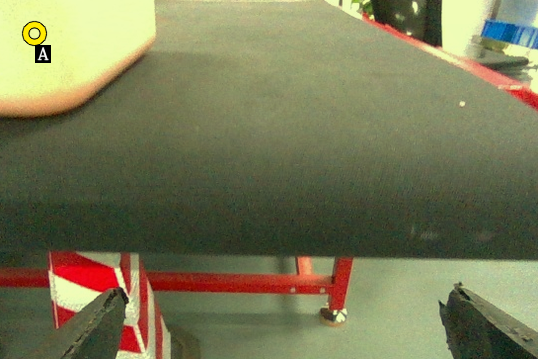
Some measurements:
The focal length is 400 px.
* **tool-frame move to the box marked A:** 137 mm left, 44 mm up, 177 mm forward
